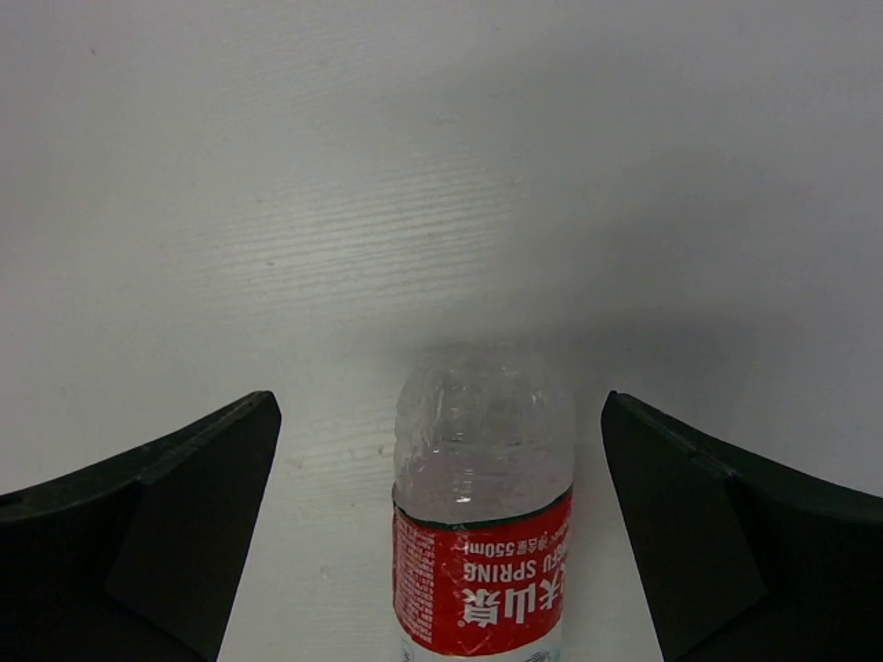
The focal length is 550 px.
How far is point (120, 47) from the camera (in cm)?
21.7
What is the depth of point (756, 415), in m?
0.206
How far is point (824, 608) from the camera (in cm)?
6.2
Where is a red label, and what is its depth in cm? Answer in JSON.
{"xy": [479, 586], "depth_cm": 16.6}
